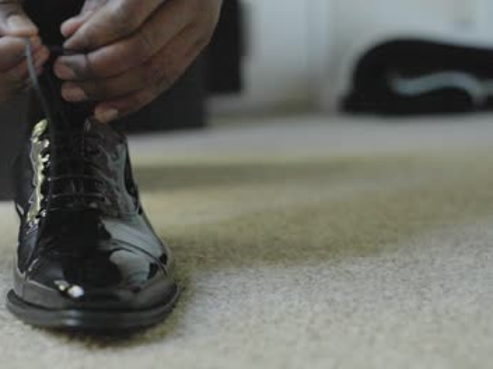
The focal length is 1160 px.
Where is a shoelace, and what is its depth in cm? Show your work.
Pixel: (67, 155)
Edge pixels: (28, 41), (84, 206)
Apparent size = sqrt((84 - 28)^2 + (206 - 41)^2) = 174 px
Actual size: about 12.0 cm
Depth = focal length * actual size / apparent size = 1160 * 12.0 / 174 = 80.0 cm
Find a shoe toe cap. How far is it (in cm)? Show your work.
Pixel: (97, 281)
Edge pixels: (16, 283), (171, 280)
Apparent size = sqrt((171 - 16)^2 + (283 - 280)^2) = 155 px
Actual size: about 9.4 cm
Depth = focal length * actual size / apparent size = 1160 * 9.4 / 155 = 70.3 cm
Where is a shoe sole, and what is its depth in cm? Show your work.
Pixel: (88, 316)
Edge pixels: (6, 306), (165, 317)
Apparent size = sqrt((165 - 6)^2 + (317 - 306)^2) = 159 px
Actual size: about 9.4 cm
Depth = focal length * actual size / apparent size = 1160 * 9.4 / 159 = 68.6 cm
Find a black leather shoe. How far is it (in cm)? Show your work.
Pixel: (83, 227)
Edge pixels: (46, 73), (108, 327)
Apparent size = sqrt((108 - 46)^2 + (327 - 73)^2) = 261 px
Actual size: about 17.1 cm
Depth = focal length * actual size / apparent size = 1160 * 17.1 / 261 = 76.0 cm
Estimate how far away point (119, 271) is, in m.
0.700
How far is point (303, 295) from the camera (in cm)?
74.6
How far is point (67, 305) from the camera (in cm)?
68.2
